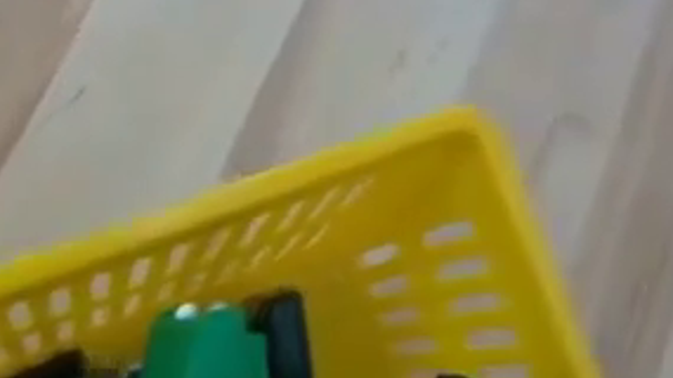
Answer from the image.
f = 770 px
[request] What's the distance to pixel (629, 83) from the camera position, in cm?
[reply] 28.2 centimeters
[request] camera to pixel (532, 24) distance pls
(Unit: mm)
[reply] 270 millimeters
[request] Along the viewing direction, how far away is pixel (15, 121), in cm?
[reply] 19.7 centimeters
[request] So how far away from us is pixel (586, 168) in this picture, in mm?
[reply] 270 millimeters
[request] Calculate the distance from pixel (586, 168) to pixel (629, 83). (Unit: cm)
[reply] 3.5 centimeters
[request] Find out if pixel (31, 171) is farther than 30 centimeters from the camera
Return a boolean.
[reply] False
